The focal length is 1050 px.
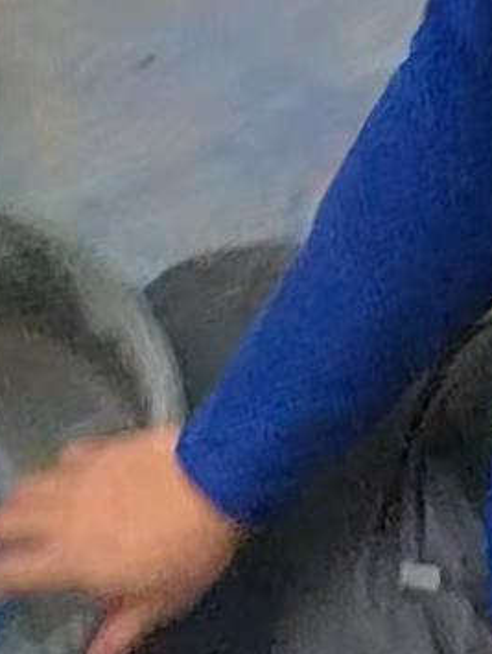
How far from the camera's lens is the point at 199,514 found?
52.0cm

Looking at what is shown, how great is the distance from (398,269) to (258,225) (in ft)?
1.751

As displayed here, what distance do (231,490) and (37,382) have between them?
1.088ft

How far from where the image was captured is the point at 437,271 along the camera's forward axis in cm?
48.9

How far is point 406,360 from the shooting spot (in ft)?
1.657

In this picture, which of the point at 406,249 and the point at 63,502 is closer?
the point at 406,249

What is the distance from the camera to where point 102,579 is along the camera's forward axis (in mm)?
526

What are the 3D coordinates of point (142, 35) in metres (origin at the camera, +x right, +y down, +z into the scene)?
(-0.105, -0.294, 1.100)

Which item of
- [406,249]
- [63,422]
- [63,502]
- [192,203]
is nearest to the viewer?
[406,249]

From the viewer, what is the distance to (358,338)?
1.640ft

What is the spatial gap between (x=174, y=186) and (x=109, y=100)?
13.7 centimetres

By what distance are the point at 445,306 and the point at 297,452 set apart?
0.099m

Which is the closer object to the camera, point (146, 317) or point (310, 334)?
point (310, 334)

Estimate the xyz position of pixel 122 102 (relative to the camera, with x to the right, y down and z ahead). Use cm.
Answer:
(-12.4, -22.4, 108.0)

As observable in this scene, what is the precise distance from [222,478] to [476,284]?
0.154 metres

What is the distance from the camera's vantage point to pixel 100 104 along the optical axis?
108.2cm

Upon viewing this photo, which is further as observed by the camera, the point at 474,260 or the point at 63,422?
the point at 63,422

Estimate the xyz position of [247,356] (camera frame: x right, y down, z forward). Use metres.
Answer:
(0.001, 0.015, 0.505)

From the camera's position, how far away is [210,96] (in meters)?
1.082

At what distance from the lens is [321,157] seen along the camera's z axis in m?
1.026

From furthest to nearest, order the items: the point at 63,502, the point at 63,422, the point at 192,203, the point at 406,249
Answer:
the point at 192,203 > the point at 63,422 > the point at 63,502 > the point at 406,249

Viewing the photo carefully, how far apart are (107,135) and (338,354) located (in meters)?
0.634

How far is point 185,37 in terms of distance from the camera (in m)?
1.107
